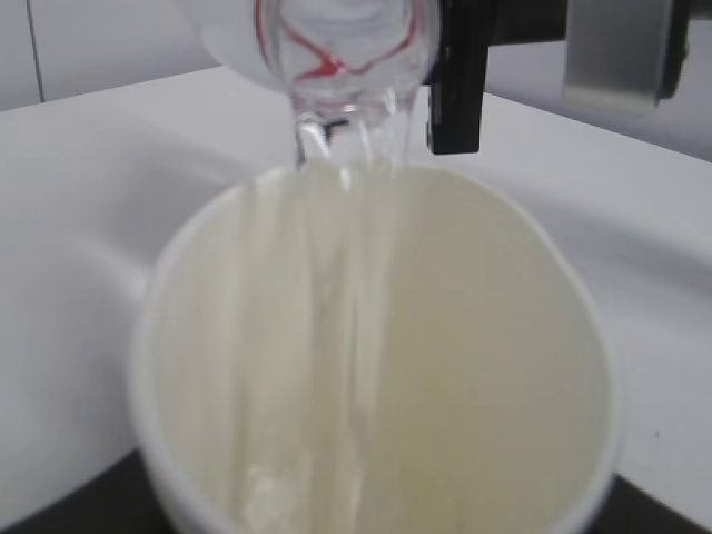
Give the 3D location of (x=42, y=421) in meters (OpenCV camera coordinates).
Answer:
(-0.101, 0.056, 0.178)

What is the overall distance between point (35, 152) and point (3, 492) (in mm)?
231

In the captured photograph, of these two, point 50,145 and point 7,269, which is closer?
point 7,269

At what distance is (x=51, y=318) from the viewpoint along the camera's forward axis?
0.22 metres

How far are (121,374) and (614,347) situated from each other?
211 mm

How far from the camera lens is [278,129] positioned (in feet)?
1.39

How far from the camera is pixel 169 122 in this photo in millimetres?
399

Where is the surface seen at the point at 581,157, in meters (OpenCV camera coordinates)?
(0.198, -0.080, 0.484)

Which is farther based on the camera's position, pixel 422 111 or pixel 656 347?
pixel 422 111

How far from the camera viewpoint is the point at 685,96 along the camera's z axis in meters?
0.52

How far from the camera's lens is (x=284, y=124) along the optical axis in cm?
43.6

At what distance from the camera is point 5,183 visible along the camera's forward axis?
294mm

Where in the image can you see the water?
(333, 278)

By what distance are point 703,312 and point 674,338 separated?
4.1cm

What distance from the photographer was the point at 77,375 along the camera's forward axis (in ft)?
0.64

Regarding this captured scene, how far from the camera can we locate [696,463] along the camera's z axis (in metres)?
0.21

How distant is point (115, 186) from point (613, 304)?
11.03 inches
